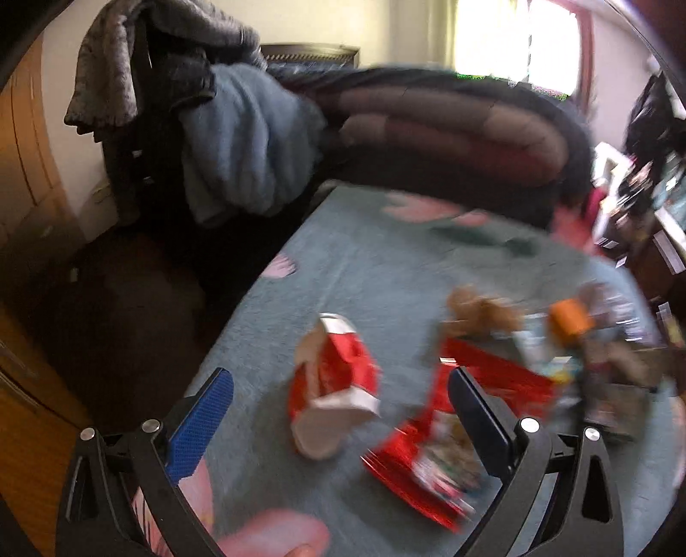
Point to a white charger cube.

Not in frame.

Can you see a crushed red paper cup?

Yep.

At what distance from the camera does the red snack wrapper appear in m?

0.118

